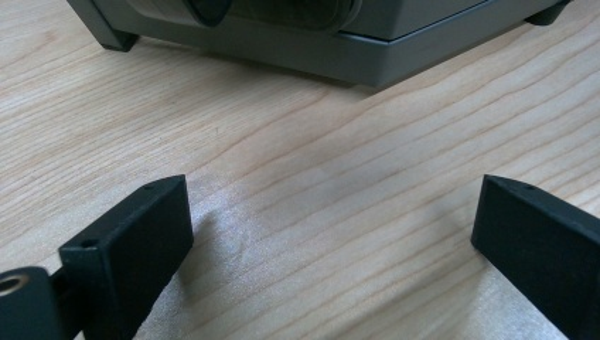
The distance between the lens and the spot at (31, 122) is 10.2 centimeters.
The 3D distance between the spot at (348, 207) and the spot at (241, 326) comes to 4.4 centimeters.
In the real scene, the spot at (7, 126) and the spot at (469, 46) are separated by 16.8 centimeters, point to point.
